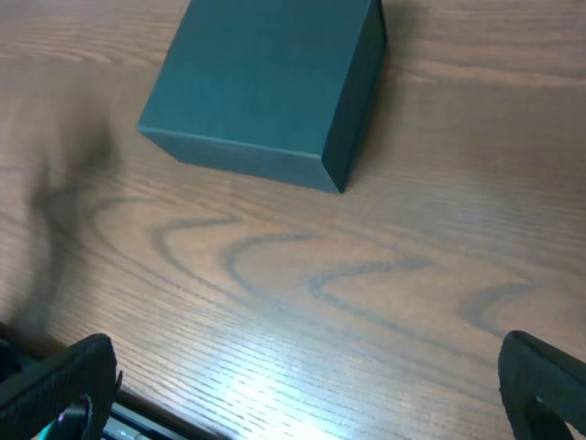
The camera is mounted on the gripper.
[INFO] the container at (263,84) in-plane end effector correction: Left 0.036m, up 0.033m.
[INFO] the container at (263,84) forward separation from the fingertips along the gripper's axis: 0.298m.
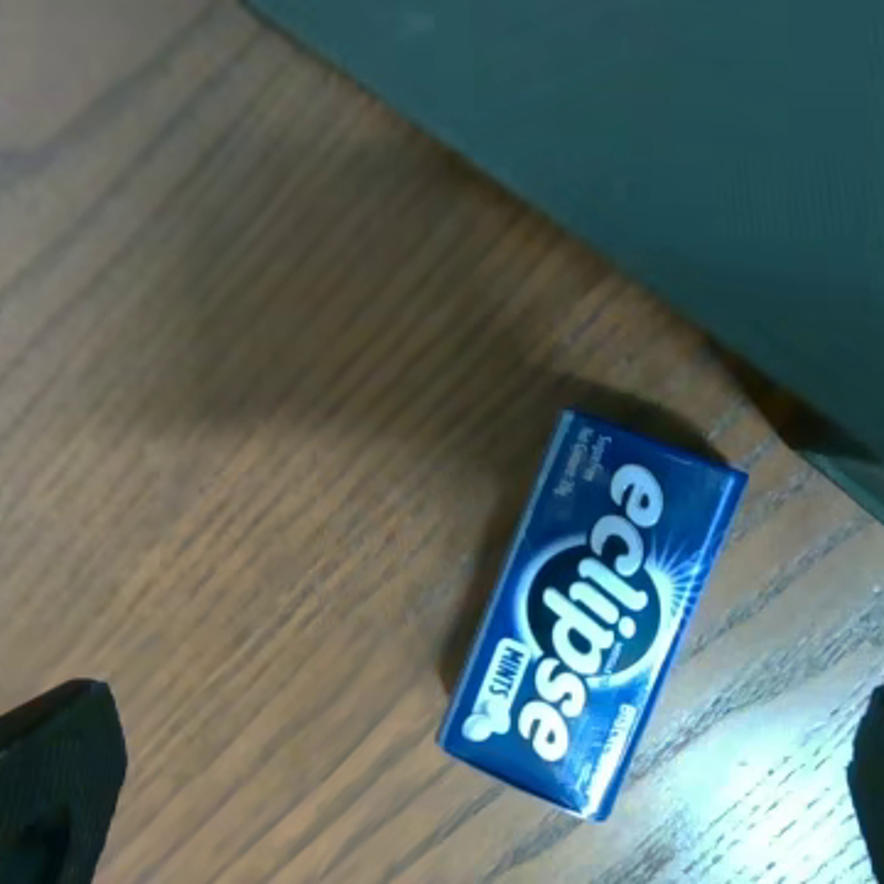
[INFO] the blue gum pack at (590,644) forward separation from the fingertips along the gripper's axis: 0.055m.
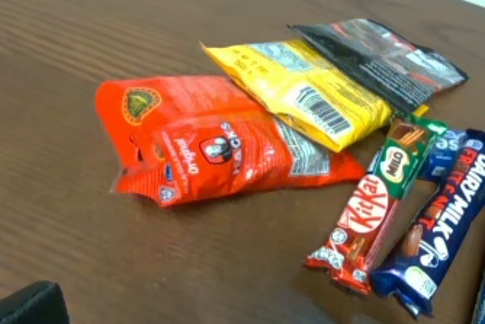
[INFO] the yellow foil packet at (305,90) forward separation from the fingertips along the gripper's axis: 0.201m.
